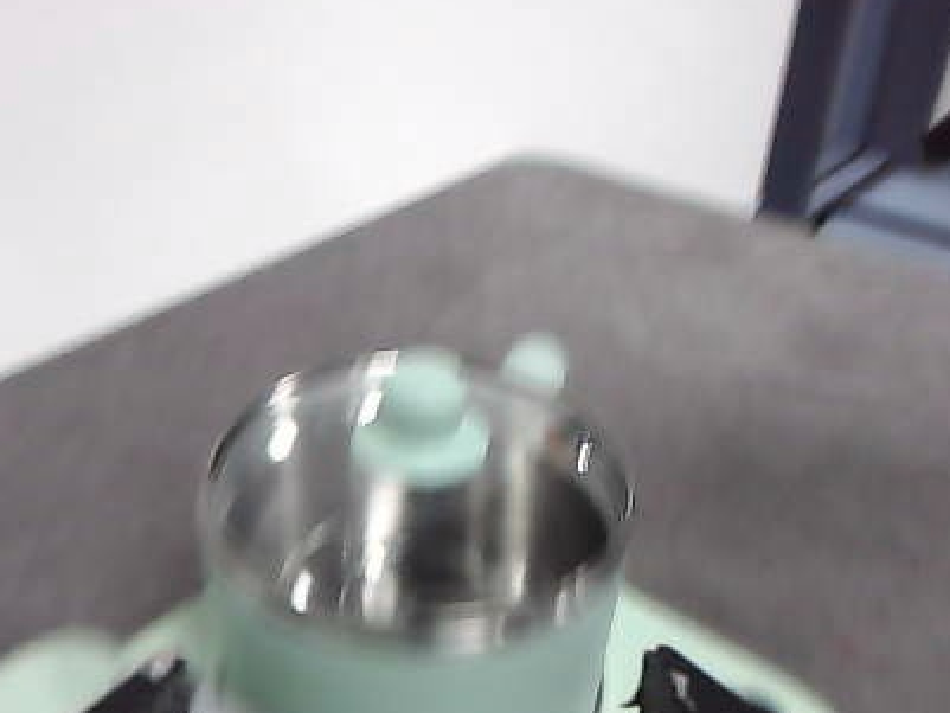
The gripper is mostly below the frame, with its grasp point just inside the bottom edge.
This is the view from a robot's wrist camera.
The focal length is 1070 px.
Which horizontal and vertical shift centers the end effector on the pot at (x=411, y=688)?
That's 0.1 in to the left and 4.9 in down.
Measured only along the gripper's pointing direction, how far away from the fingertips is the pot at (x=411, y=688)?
Still 7.3 in.
